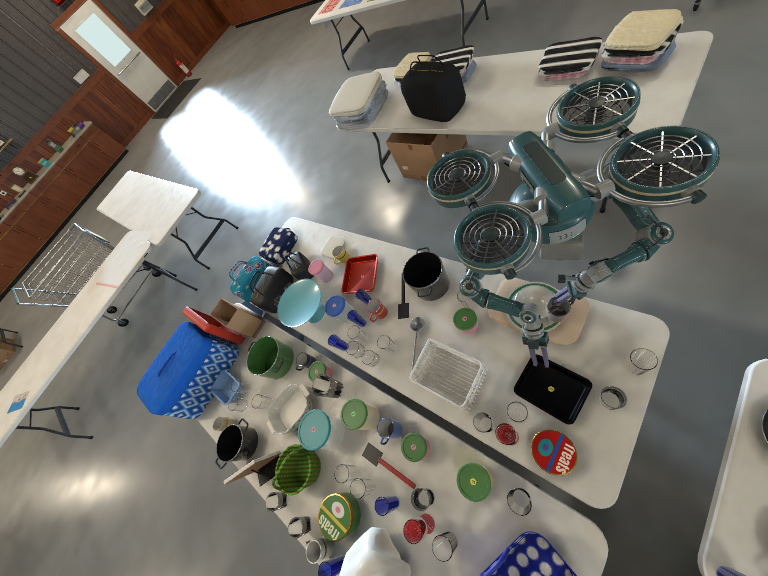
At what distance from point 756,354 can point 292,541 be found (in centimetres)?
296.0

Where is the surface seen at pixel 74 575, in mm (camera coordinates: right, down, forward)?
(-2776, 2579, 2821)

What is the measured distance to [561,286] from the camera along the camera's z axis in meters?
2.16

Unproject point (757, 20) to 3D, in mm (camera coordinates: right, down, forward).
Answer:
(2865, -2052, 2412)

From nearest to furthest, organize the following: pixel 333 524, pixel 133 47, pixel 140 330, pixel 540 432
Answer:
1. pixel 540 432
2. pixel 333 524
3. pixel 140 330
4. pixel 133 47

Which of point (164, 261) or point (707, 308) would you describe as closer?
point (707, 308)

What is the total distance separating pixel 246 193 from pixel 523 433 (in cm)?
455.8

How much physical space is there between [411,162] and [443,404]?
232.5cm

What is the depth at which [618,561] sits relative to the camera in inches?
59.27

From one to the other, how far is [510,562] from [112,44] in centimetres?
1148.3

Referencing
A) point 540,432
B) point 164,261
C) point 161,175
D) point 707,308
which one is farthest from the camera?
point 161,175

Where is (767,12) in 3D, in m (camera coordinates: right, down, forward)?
(2.935, -2.109, 2.407)

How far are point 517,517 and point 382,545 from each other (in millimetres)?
506

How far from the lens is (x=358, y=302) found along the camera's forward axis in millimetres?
1891

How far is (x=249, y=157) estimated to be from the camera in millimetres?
4970

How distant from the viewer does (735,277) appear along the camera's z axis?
5.870 ft

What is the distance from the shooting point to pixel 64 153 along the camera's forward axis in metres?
7.29

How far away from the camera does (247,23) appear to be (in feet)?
27.43

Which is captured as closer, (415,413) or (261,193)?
(415,413)

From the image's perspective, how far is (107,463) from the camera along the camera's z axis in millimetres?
3275

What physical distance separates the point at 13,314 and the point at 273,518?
306.83 inches

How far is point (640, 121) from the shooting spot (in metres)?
1.64

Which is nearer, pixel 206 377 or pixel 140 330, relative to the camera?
pixel 206 377
